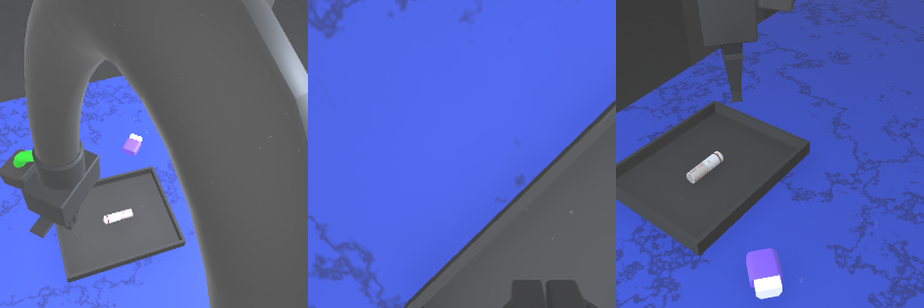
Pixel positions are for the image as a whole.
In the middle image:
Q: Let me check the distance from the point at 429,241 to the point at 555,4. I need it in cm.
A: approximately 12.6 centimetres
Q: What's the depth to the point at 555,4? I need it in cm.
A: approximately 16.5 centimetres
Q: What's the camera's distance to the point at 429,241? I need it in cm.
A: approximately 17.4 centimetres
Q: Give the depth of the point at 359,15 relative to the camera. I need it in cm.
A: approximately 17.9 centimetres
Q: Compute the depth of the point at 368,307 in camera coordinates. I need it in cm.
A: approximately 17.9 centimetres
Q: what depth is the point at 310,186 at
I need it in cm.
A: approximately 18.3 centimetres
